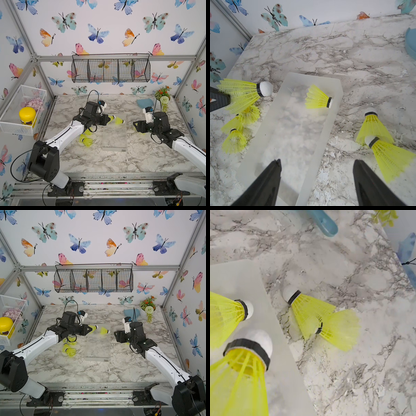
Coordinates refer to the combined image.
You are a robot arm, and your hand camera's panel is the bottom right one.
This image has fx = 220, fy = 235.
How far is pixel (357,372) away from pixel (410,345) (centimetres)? It's about 19.1 cm.
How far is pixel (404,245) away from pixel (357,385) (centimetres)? It's about 44.2 cm.
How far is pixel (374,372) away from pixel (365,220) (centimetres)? It's about 35.0 cm.
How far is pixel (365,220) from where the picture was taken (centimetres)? Maybe 60.3 cm.
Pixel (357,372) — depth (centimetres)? Around 41.5 cm.
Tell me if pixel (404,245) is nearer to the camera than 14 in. Nope
